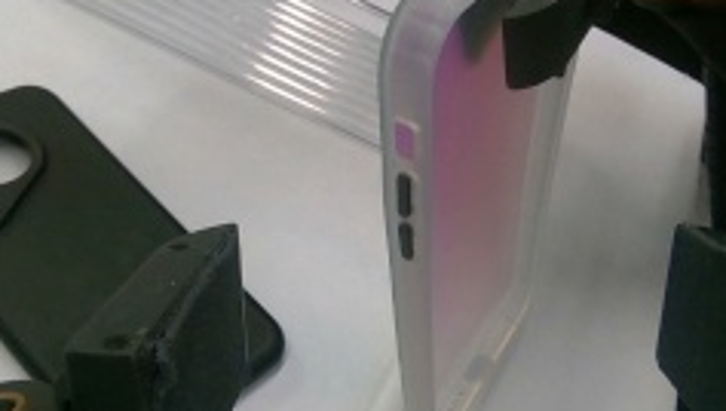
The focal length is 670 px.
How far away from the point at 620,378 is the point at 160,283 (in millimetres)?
264

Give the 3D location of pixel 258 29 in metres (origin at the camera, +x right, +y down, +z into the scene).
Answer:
(-0.057, -0.097, 0.379)

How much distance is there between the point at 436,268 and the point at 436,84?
1.72 inches

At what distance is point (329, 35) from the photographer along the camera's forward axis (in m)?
0.394

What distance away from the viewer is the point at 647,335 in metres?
0.315

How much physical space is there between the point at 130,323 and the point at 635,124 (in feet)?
1.372

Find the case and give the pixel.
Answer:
(473, 200)

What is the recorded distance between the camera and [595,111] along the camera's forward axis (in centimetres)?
42.8

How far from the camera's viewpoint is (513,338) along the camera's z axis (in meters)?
0.290

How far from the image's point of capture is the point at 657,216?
37.8 centimetres

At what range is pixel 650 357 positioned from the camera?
0.307 meters

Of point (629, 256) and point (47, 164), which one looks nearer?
point (47, 164)

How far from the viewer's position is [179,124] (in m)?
0.317

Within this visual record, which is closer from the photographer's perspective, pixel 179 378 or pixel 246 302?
pixel 179 378

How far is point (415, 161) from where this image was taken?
0.120 meters

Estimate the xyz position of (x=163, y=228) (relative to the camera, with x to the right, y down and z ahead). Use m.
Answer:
(-0.078, 0.009, 0.265)

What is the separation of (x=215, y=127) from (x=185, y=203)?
5.1 cm

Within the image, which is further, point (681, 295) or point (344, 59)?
point (344, 59)
